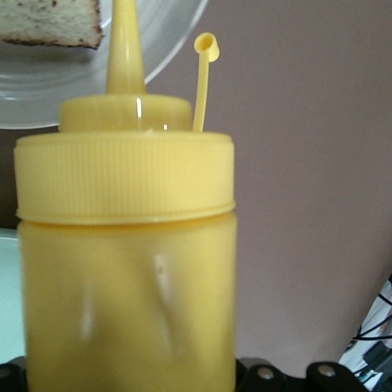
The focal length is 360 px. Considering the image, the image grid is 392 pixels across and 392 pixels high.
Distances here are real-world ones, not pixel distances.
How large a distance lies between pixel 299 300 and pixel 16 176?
0.431m

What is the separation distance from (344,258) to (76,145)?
43.4 centimetres

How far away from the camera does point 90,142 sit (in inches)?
2.96

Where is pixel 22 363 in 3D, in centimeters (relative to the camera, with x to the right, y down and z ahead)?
(-5.4, 5.3, 10.8)

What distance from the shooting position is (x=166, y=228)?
0.259 feet

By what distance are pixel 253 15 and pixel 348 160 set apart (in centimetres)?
17.9

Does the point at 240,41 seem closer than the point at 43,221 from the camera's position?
No

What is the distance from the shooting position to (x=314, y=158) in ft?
1.068

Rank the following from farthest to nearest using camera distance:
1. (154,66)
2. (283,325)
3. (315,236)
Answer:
1. (283,325)
2. (315,236)
3. (154,66)

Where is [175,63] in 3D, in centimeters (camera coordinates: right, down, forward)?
(-1.3, -8.3, 22.5)

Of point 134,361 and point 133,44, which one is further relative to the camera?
point 133,44

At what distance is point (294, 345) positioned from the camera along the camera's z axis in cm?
52.3

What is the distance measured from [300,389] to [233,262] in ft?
0.136

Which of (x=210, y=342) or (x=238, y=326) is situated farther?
(x=238, y=326)

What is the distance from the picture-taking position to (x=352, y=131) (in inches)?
12.92

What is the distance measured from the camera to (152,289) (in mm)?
79

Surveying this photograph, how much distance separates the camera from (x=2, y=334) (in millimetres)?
271

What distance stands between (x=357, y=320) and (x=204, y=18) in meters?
0.525

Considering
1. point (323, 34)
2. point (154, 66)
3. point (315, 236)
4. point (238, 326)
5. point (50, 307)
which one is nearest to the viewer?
point (50, 307)

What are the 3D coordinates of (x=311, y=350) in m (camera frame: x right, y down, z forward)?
(0.180, 0.242, 0.561)

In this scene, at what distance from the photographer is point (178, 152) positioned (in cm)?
8.0

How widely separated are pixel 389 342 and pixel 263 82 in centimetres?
57.3

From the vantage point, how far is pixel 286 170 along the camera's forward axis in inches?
12.57
